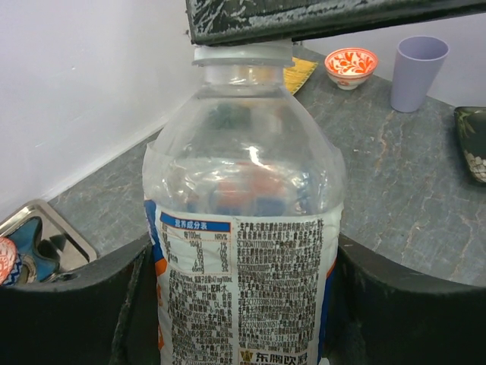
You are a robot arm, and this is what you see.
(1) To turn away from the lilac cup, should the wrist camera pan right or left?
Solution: left
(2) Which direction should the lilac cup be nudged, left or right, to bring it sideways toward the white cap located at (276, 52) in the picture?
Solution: left
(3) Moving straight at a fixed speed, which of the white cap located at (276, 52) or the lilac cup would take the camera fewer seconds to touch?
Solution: the white cap
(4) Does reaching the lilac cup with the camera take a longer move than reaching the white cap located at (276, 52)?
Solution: yes
